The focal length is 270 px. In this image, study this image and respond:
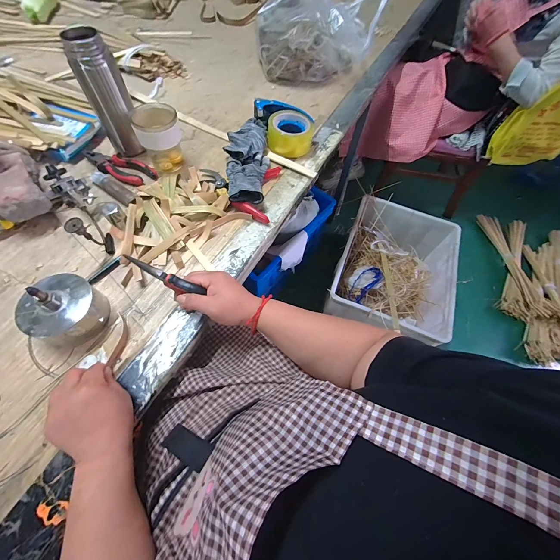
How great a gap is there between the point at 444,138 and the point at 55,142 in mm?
1303

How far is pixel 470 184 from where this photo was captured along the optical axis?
4.384 feet

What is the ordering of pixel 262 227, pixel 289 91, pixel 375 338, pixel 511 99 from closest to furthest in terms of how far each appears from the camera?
pixel 375 338 → pixel 262 227 → pixel 289 91 → pixel 511 99

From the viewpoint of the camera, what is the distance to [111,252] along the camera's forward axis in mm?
501

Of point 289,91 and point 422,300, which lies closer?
point 289,91

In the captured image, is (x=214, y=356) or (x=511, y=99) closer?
(x=214, y=356)

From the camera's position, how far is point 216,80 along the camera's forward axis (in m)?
0.780

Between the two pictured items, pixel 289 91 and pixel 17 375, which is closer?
pixel 17 375

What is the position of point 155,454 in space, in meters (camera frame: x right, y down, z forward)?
(-0.173, 0.243, 0.377)

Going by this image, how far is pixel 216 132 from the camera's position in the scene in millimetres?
664

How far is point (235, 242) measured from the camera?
0.527m

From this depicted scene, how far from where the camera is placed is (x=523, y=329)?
1.201 meters

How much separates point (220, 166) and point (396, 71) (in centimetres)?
80.0

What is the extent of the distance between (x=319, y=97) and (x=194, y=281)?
681 millimetres

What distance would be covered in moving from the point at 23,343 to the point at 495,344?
1.523 metres

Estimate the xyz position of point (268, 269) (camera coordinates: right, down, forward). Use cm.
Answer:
(-4.0, -3.4, 91.8)

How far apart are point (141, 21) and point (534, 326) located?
1935mm

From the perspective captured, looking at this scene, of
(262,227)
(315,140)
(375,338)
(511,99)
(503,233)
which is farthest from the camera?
(503,233)

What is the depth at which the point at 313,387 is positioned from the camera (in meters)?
0.299

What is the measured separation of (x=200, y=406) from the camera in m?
0.403

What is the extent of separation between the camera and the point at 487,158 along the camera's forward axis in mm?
1096

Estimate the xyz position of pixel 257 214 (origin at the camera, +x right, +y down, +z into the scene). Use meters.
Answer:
(-0.045, -0.131, 0.545)

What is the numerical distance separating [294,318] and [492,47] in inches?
42.16
